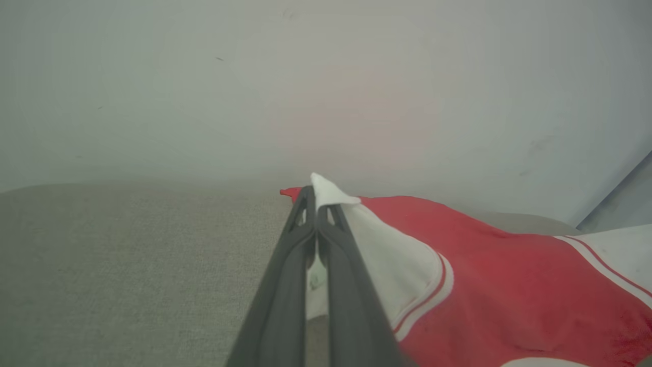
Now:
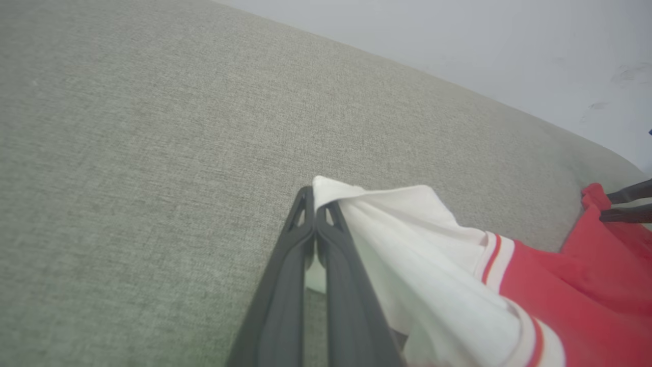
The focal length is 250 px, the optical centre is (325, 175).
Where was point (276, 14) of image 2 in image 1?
[230, 167]
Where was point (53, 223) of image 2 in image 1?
out of view
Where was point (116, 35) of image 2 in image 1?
[76, 311]
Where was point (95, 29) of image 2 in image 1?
[54, 307]
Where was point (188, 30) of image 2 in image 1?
[147, 271]
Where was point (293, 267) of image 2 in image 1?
on the gripper
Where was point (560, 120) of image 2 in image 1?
[499, 194]
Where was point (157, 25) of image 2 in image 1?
[115, 275]
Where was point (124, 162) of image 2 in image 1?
out of view
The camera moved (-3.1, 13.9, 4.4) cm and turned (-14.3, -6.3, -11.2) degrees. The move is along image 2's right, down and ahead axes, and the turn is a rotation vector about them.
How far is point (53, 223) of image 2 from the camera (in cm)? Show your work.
Match in image 1: out of view, so can't triangulate
Estimated depth ≈ 10.7 cm
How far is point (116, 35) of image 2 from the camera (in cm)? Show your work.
Match in image 1: (76, 311)
Lens distortion: too large to triangulate
Estimated depth ≈ 20.0 cm
